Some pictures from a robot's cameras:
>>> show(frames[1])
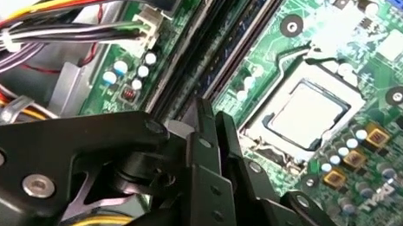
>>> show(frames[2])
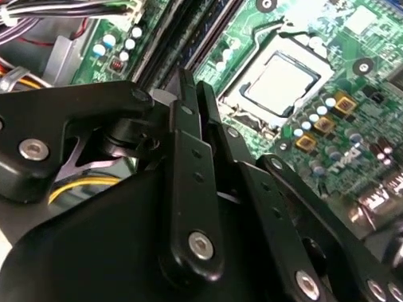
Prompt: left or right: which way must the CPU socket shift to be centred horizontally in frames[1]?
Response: left

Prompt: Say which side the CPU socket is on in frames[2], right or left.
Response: right

